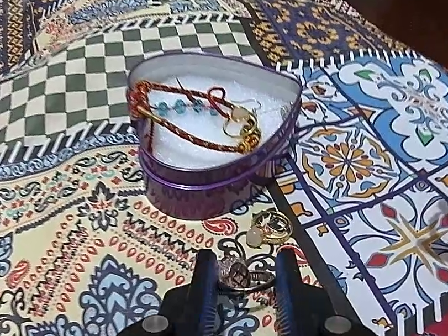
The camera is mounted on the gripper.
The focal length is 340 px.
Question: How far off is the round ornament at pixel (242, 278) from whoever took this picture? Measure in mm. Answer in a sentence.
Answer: The range from the camera to the round ornament at pixel (242, 278) is 143 mm.

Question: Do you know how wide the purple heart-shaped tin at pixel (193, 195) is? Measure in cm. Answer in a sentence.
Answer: A grasp on the purple heart-shaped tin at pixel (193, 195) requires a jaw opening of about 7.6 cm.

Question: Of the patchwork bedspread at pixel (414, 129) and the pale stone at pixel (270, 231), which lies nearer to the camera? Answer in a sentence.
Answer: Checking the patchwork bedspread at pixel (414, 129) against the pale stone at pixel (270, 231), the one with less depth is the pale stone.

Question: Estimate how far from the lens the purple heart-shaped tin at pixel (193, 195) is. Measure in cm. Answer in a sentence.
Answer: Measured from the camera, the purple heart-shaped tin at pixel (193, 195) is 14.9 cm away.

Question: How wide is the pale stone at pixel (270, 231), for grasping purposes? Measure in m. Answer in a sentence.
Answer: The pale stone at pixel (270, 231) measures 0.021 m across.

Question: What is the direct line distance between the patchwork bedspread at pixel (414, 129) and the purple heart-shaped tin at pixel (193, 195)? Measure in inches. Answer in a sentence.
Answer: A straight line from the patchwork bedspread at pixel (414, 129) to the purple heart-shaped tin at pixel (193, 195) would be 6.2 in long.

